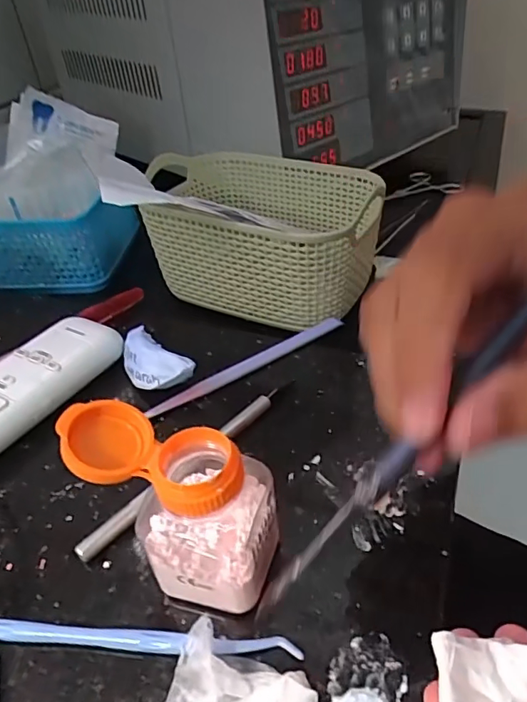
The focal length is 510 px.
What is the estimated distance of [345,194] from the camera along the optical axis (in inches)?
15.59

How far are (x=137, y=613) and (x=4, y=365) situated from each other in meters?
0.162

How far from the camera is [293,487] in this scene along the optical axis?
23.7cm

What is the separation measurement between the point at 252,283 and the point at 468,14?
16.05 inches

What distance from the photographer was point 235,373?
0.979ft

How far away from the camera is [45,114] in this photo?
0.472m

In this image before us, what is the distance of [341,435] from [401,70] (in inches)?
17.57

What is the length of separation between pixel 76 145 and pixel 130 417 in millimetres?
373

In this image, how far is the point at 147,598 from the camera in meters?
0.202

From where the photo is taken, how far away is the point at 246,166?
428 millimetres

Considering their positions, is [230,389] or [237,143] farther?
[237,143]

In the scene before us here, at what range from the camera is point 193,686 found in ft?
0.560

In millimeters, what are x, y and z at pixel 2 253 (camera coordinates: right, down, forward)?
(-202, -76, 419)

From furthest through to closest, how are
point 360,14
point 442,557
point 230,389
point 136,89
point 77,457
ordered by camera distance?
point 136,89, point 360,14, point 230,389, point 442,557, point 77,457

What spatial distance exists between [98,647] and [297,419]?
135 millimetres

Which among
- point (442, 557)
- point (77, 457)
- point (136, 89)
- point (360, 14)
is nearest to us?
point (77, 457)

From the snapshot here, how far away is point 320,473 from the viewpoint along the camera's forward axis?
0.242m

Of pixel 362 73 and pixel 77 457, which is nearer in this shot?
pixel 77 457

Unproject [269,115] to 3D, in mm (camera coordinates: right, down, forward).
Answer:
(7, -206, 452)

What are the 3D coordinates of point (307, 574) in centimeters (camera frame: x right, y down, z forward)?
(1.9, 9.2, 20.4)

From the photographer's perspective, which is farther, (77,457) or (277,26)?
(277,26)

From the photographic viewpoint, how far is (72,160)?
1.544ft

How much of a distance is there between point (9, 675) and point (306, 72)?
1.508 ft
